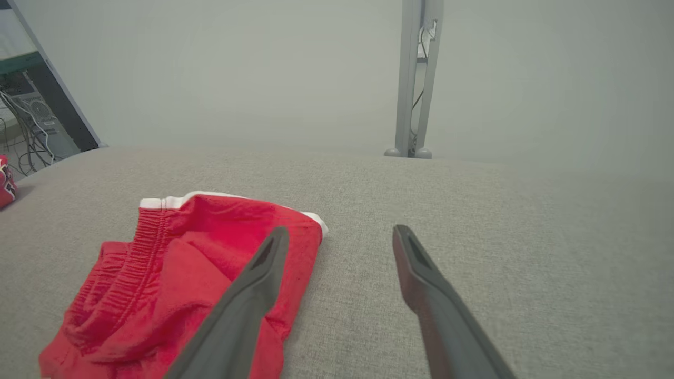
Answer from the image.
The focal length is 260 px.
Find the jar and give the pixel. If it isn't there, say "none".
none
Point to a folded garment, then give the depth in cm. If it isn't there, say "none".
[299, 242], 18.4 centimetres
